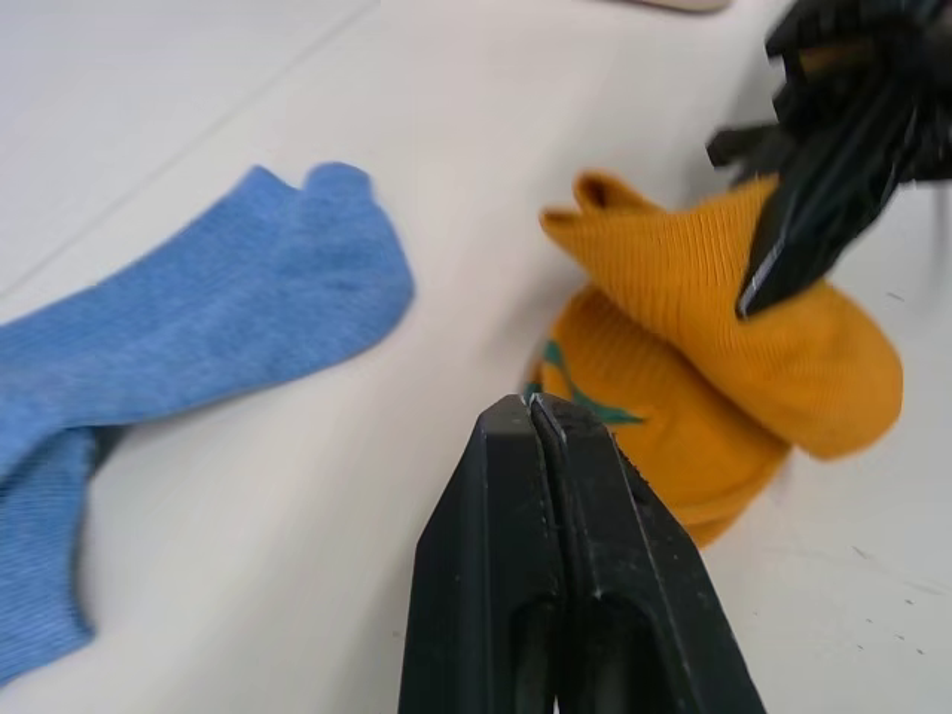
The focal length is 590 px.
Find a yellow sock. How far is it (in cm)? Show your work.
Location: (705, 457)
Edges: (554, 326), (748, 500)
Apparent size = sqrt((748 - 554)^2 + (500 - 326)^2) = 261 px
Real size ≈ 7.5 cm
Depth = focal length * real size / apparent size = 590 * 7.5 / 261 = 17.0 cm
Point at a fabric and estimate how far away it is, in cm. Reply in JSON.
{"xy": [289, 278], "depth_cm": 20.7}
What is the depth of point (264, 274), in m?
0.209
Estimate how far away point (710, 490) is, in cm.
15.3
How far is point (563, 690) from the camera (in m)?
0.059
